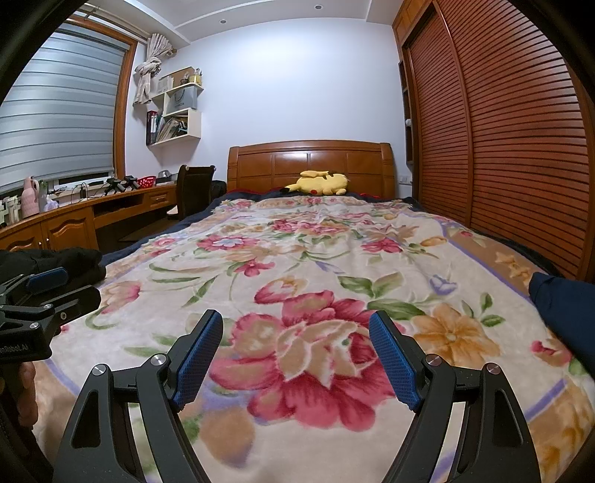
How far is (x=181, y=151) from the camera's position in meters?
1.94

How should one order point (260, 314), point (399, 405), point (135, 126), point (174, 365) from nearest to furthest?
point (174, 365), point (399, 405), point (260, 314), point (135, 126)

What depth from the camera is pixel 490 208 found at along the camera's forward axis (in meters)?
0.64

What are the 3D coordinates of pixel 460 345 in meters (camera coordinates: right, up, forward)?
(0.231, -0.128, 0.240)

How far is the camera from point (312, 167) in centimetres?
175.4

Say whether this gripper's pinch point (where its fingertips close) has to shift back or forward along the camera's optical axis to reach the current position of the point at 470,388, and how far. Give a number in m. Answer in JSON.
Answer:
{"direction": "back", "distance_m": 0.077}

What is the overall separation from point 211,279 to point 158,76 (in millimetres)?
2521

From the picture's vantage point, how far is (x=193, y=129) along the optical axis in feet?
5.72

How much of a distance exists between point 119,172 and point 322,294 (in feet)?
6.53

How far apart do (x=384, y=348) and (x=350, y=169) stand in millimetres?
1816

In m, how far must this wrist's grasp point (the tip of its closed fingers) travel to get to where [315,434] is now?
0.13

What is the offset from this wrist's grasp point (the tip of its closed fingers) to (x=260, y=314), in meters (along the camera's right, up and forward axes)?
(-0.055, -0.062, 0.235)

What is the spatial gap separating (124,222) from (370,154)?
192.1 cm

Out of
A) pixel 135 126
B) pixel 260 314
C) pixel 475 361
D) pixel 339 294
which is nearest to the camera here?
pixel 475 361

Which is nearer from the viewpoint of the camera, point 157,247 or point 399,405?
point 399,405

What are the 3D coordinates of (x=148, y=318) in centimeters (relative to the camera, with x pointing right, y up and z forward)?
(-25.2, -11.3, 33.1)

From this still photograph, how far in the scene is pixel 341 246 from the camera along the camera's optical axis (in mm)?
662

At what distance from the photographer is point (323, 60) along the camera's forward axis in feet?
4.99

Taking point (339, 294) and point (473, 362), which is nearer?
point (473, 362)

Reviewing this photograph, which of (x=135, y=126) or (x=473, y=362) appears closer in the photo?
(x=473, y=362)

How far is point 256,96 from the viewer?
1.71 meters

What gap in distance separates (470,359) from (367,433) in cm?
17.6

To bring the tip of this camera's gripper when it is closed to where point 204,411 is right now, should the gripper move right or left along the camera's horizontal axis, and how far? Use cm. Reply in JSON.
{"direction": "left", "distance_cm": 9.1}

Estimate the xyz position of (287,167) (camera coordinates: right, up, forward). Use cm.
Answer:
(-5.5, 69.7, 178.4)

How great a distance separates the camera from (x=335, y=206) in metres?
1.37

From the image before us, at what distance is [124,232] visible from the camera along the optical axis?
1266 millimetres

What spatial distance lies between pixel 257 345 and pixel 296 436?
145 millimetres
